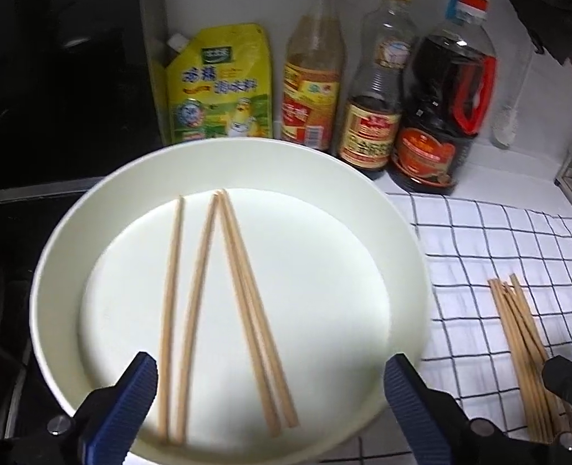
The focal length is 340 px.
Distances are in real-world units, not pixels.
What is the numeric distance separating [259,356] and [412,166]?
0.950 feet

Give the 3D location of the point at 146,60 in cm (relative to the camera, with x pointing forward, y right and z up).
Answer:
(29.3, -13.8, 17.8)

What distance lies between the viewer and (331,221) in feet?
1.087

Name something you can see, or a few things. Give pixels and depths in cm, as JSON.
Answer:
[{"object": "white deep plate", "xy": [405, 256], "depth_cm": 25.6}, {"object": "yellow seasoning pouch", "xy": [222, 82], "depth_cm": 37.9}]

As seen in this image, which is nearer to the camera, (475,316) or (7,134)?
(475,316)

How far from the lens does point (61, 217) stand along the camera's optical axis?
1.156 feet

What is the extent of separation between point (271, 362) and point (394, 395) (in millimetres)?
142

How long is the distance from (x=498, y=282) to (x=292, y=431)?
27.4 cm

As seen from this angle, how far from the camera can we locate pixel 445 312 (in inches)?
11.63

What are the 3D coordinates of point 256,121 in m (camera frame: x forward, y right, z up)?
(0.406, -0.035, 0.138)

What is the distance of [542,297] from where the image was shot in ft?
1.036

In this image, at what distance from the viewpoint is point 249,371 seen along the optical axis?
0.224m

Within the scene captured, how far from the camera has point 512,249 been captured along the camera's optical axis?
35.3 centimetres

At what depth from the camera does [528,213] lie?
386 mm

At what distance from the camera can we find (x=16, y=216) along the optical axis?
0.353 metres

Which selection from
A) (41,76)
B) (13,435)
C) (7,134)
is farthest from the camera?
(7,134)

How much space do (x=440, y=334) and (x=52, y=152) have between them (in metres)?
0.488

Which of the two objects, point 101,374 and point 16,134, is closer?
point 101,374
